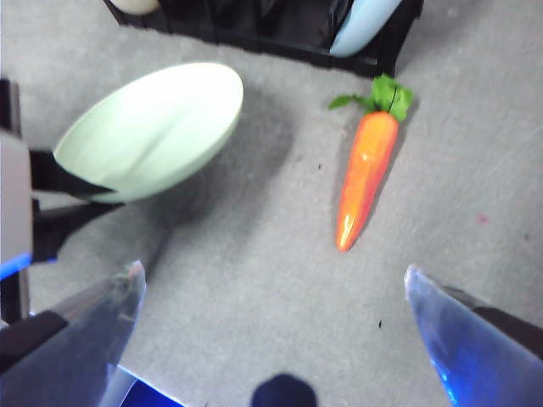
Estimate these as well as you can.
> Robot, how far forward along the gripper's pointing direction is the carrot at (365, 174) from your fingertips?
Roughly 22.6 cm ahead of the tips.
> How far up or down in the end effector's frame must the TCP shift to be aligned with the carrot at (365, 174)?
It's 3.2 cm down in the gripper's frame.
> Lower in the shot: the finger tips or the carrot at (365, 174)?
In the shot, the finger tips appear lower than the carrot at (365, 174).
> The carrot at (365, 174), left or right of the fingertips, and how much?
Close to 8.2 cm right.
